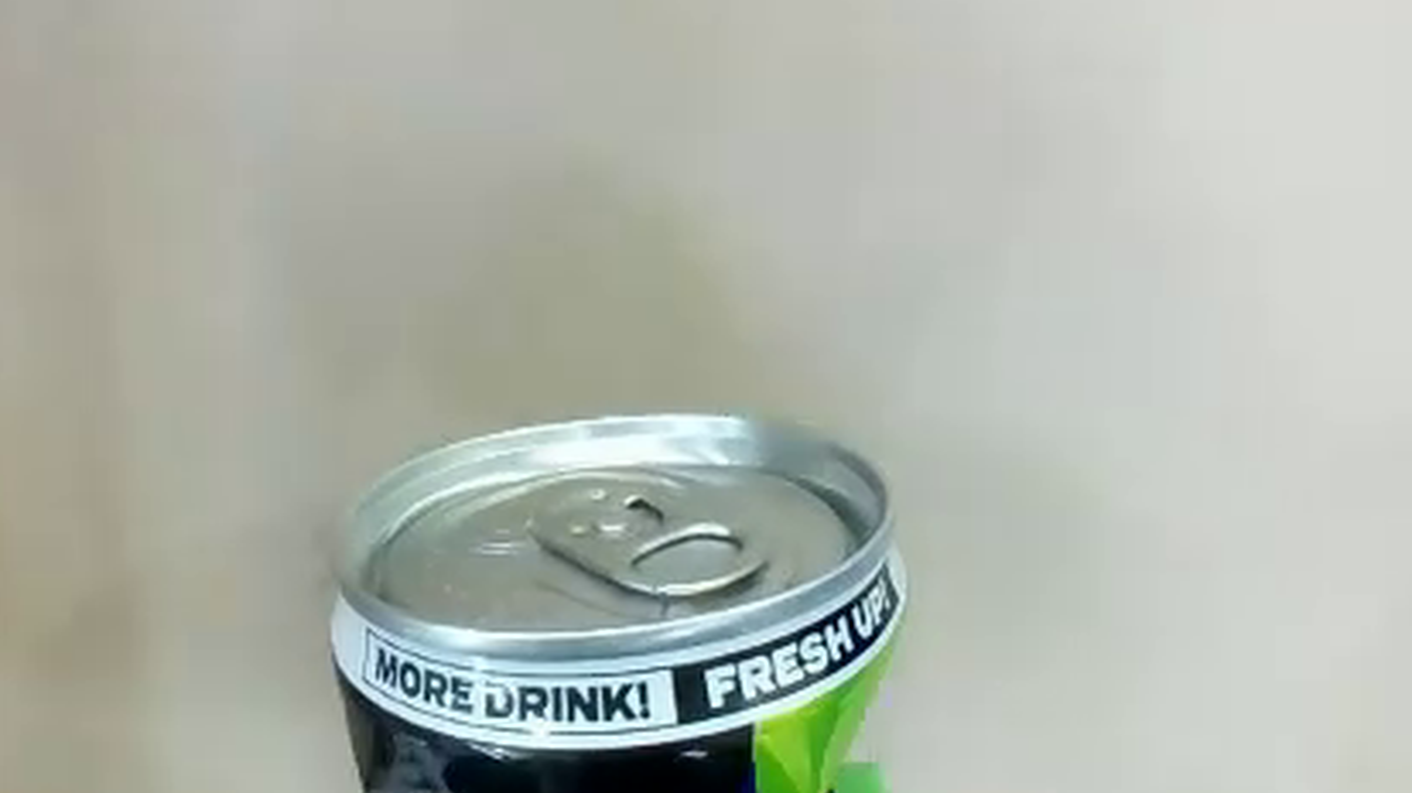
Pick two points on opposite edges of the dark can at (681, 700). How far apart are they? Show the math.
True span ≈ 5.3 cm
Endpoints: (361, 767), (880, 659)
Span in pixels = √((880 − 361)² + (767 − 659)²) = 530 px
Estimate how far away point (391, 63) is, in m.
0.15
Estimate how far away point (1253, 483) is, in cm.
19.5
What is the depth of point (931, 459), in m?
0.18
